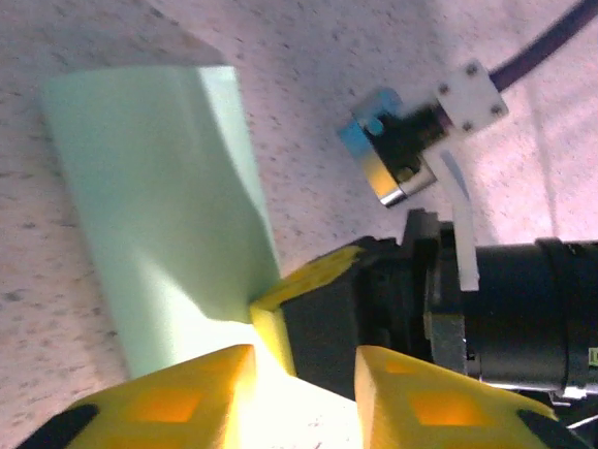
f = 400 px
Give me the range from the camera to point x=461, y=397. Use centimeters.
7.0

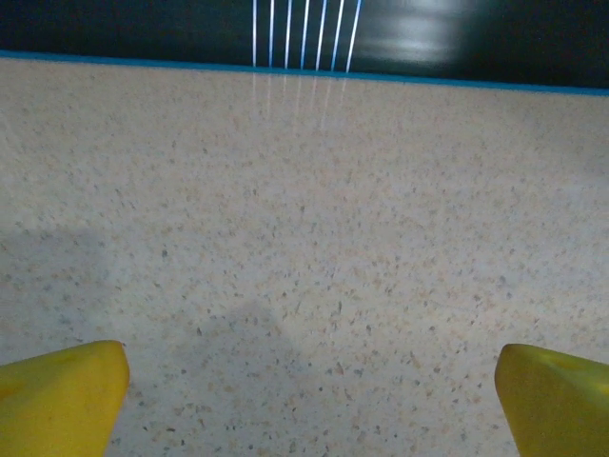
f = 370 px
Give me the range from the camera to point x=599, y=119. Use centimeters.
40.7

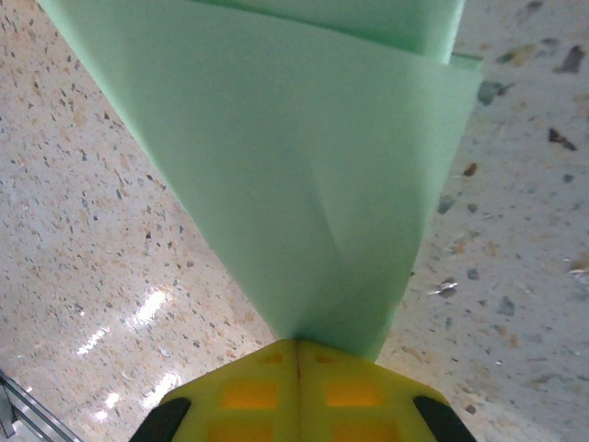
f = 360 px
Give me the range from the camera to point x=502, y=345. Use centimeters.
6.5

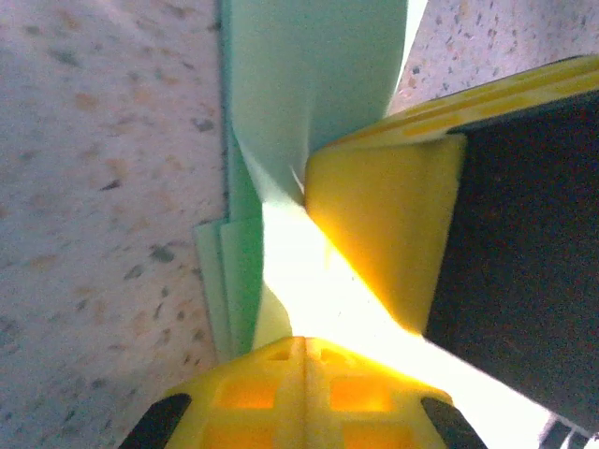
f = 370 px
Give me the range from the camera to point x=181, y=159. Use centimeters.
6.9

